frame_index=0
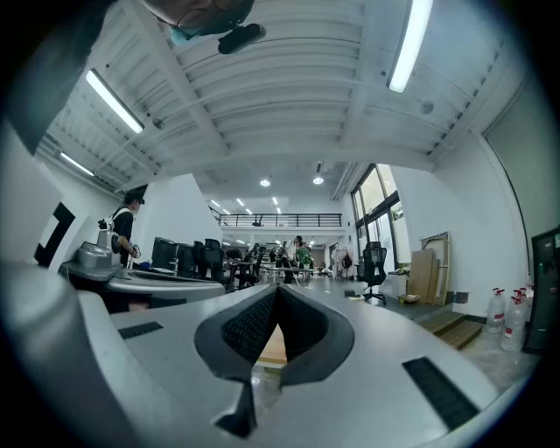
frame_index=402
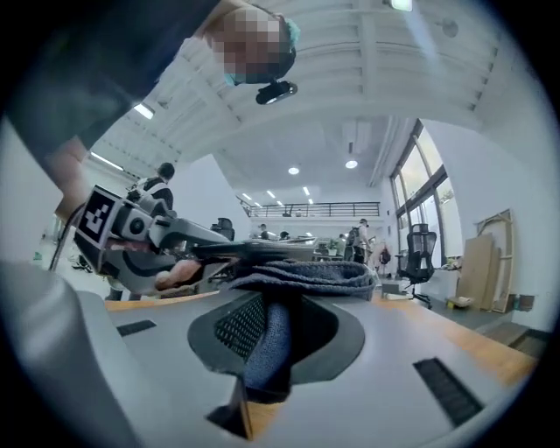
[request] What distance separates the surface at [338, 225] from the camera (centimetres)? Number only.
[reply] 619
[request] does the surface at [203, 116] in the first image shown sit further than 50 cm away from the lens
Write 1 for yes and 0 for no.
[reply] 1
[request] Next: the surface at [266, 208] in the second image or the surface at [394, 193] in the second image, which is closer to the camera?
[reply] surface at [394, 193] in the second image
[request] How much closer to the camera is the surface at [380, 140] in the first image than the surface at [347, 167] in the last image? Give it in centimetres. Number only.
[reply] 412
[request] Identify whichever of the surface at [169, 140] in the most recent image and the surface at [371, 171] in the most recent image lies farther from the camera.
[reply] surface at [371, 171] in the most recent image
